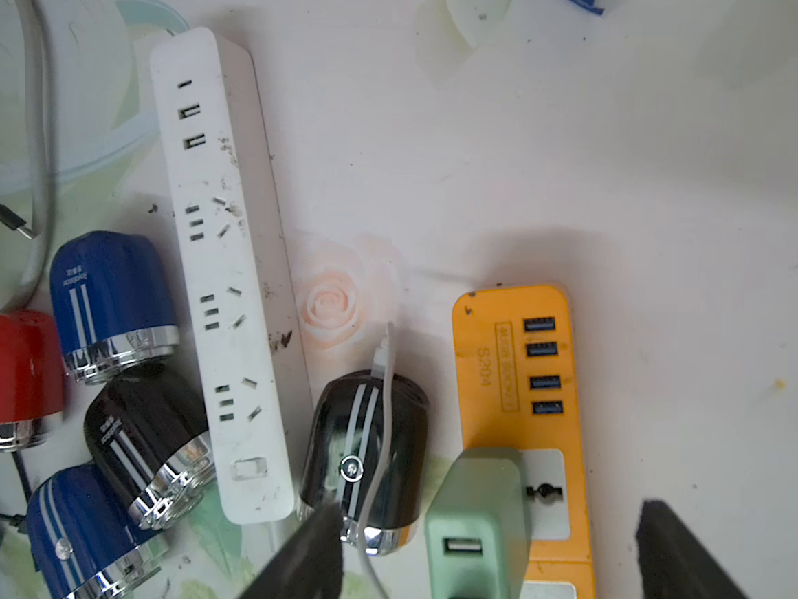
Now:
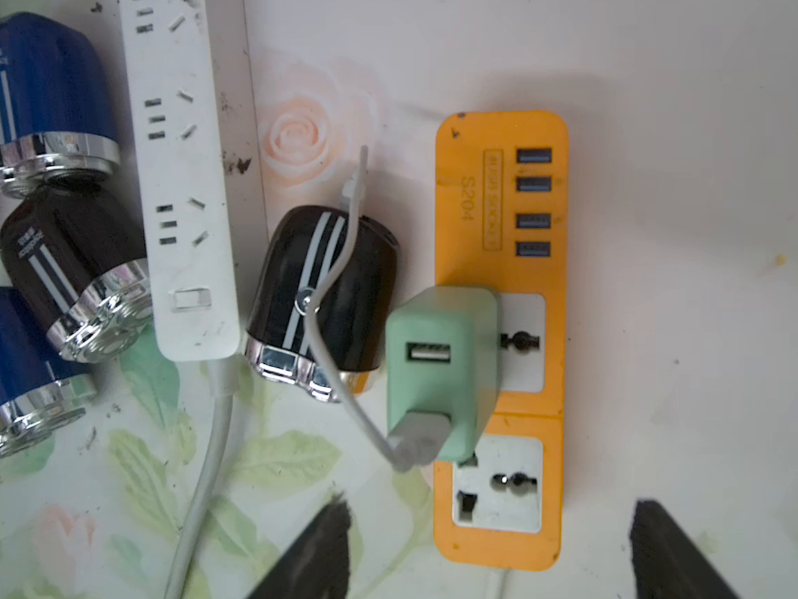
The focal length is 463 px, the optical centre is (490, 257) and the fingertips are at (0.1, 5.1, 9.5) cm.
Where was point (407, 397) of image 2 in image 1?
[447, 586]
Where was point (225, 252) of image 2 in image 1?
[276, 423]
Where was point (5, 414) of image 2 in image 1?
[95, 584]
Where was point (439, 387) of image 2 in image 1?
[475, 575]
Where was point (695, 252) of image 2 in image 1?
[698, 385]
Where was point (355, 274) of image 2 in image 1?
[391, 436]
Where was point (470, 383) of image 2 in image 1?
[500, 568]
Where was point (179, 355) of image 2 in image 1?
[242, 519]
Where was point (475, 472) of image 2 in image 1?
out of view
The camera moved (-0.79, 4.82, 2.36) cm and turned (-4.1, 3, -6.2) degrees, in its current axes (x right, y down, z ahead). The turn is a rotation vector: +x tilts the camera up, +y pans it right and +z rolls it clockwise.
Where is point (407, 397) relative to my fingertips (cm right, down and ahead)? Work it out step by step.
In image 1: (447, 586)
Lens distortion: small, but non-square pixels can throw off triangulation
Depth ≈ 12.7 cm
Right of the camera ≈ -2.3 cm
Down from the camera ≈ 3.6 cm
From the fingertips = (right, down, depth) - fingertips = (-2.3, 3.6, 12.7) - (0.1, 5.1, 9.5) = (-2.4, -1.5, 3.2) cm
Is that point where the fingertips would close? no
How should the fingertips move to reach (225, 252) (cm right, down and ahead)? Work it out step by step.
In image 1: (276, 423)
Lens distortion: small, but non-square pixels can throw off triangulation
Depth ≈ 19.4 cm
Right of the camera = (x - centre x) · depth / focal length = (225 - 490) · 19.4 / 463 = -11.1 cm
Down from the camera = (y - centre y) · depth / focal length = (252 - 257) · 19.4 / 463 = -0.2 cm
From the fingertips = (right, down, depth) - fingertips = (-11.1, -0.2, 19.4) - (0.1, 5.1, 9.5) = (-11.2, -5.3, 9.9) cm
Is that point where the fingertips would close? no
